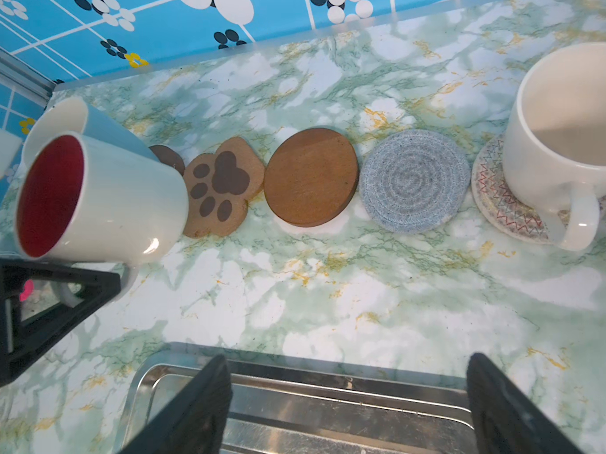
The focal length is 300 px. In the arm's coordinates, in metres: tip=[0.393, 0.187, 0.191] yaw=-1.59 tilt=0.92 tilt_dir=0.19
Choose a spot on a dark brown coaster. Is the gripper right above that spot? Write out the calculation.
Dark brown coaster: pixel (313, 166)
Spot straight below the gripper: (395, 356)
Offset right in the image ≈ -0.077 m
Offset up in the image ≈ 0.179 m
Image right, in the arm's axes = (cos(yaw), sin(yaw)) = (cos(-1.59), sin(-1.59)) = (-0.019, -1.000)
Image up, in the arm's axes = (-sin(yaw), cos(yaw)) = (1.000, -0.019)
Move = offset right × image right + offset up × image up = -0.077 × (-0.019, -1.000) + 0.179 × (1.000, -0.019) = (0.180, 0.074) m
Target = tip + move = (0.393, 0.187) + (0.180, 0.074) = (0.573, 0.261) m
Length of the move = √(0.180² + 0.074²) = 0.195 m
Lined up (within 0.02 m)? 0.195 ≥ 0.02, so no
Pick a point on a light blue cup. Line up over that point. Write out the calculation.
Light blue cup: pixel (73, 116)
Spot straight below the gripper: (395, 356)
Offset right in the image ≈ -0.332 m
Offset up in the image ≈ 0.222 m
Image right, in the arm's axes = (cos(yaw), sin(yaw)) = (cos(-1.59), sin(-1.59)) = (-0.019, -1.000)
Image up, in the arm's axes = (-sin(yaw), cos(yaw)) = (1.000, -0.019)
Move = offset right × image right + offset up × image up = -0.332 × (-0.019, -1.000) + 0.222 × (1.000, -0.019) = (0.228, 0.328) m
Target = tip + move = (0.393, 0.187) + (0.228, 0.328) = (0.621, 0.515) m
Length of the move = √(0.228² + 0.328²) = 0.399 m
Lined up before moving (within 0.02 m)? 0.399 ≥ 0.02, so no
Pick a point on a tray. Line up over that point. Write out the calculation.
Tray: pixel (307, 421)
Spot straight below the gripper: (395, 356)
Offset right in the image ≈ -0.078 m
Offset up in the image ≈ -0.048 m
Image right, in the arm's axes = (cos(yaw), sin(yaw)) = (cos(-1.59), sin(-1.59)) = (-0.019, -1.000)
Image up, in the arm's axes = (-sin(yaw), cos(yaw)) = (1.000, -0.019)
Move = offset right × image right + offset up × image up = -0.078 × (-0.019, -1.000) + (-0.048) × (1.000, -0.019) = (-0.047, 0.079) m
Target = tip + move = (0.393, 0.187) + (-0.047, 0.079) = (0.346, 0.266) m
Length of the move = √((-0.047)² + 0.079²) = 0.092 m
Lined up before moving (within 0.02 m)? 0.092 ≥ 0.02, so no
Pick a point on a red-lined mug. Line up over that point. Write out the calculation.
Red-lined mug: pixel (100, 201)
Spot straight below the gripper: (395, 356)
Offset right in the image ≈ -0.168 m
Offset up in the image ≈ 0.084 m
Image right, in the arm's axes = (cos(yaw), sin(yaw)) = (cos(-1.59), sin(-1.59)) = (-0.019, -1.000)
Image up, in the arm's axes = (-sin(yaw), cos(yaw)) = (1.000, -0.019)
Move = offset right × image right + offset up × image up = -0.168 × (-0.019, -1.000) + 0.084 × (1.000, -0.019) = (0.087, 0.166) m
Target = tip + move = (0.393, 0.187) + (0.087, 0.166) = (0.480, 0.353) m
Length of the move = √(0.087² + 0.166²) = 0.187 m
Lined up before moving (within 0.02 m)? 0.187 ≥ 0.02, so no
